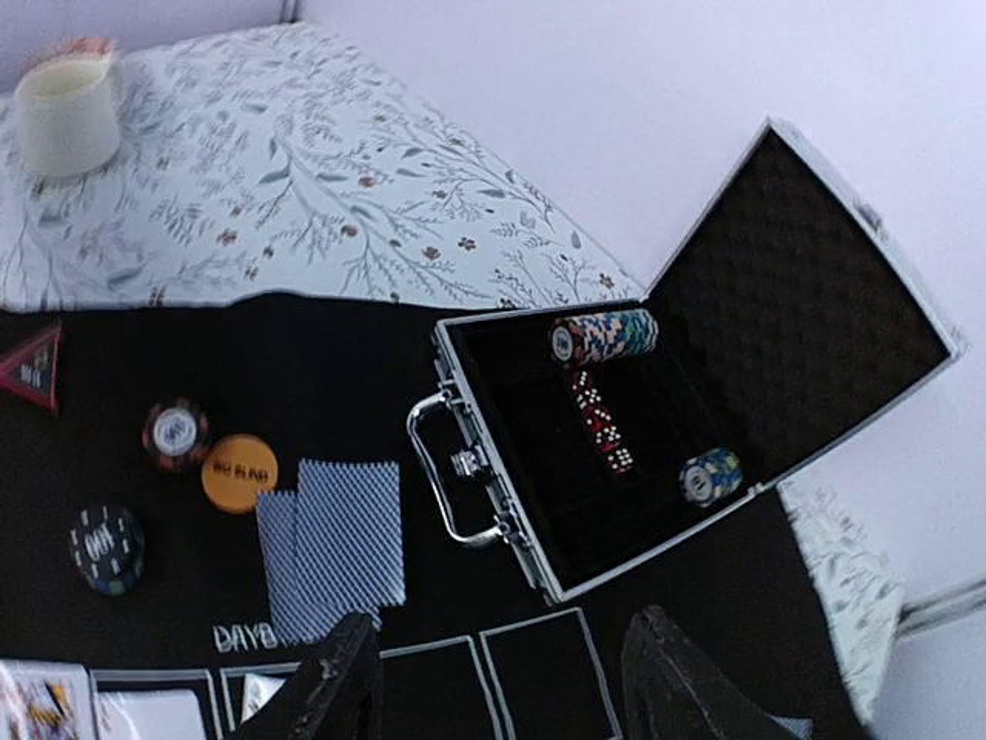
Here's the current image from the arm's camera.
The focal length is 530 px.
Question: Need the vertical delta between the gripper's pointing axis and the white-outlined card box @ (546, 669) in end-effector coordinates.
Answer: 0.200 m down

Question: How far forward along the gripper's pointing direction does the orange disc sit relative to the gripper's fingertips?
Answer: 0.171 m

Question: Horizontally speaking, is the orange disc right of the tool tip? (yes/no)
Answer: no

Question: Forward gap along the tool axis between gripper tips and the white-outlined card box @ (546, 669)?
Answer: 0.116 m

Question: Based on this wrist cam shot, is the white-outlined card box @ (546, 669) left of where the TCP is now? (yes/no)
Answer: no

